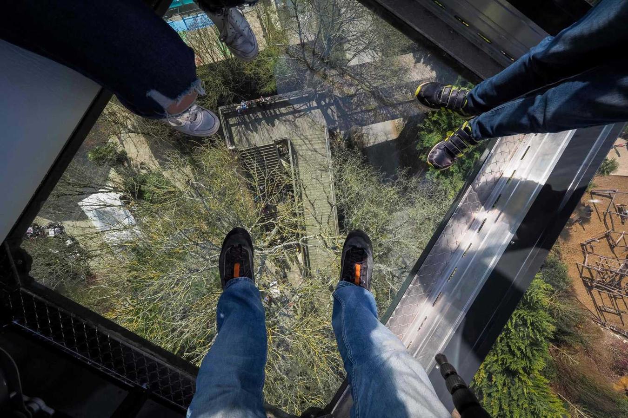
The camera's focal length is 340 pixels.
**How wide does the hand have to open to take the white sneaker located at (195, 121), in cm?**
10.8

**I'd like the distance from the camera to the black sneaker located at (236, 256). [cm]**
119.2

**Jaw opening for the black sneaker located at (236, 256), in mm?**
115

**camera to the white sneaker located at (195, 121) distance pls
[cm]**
111.7

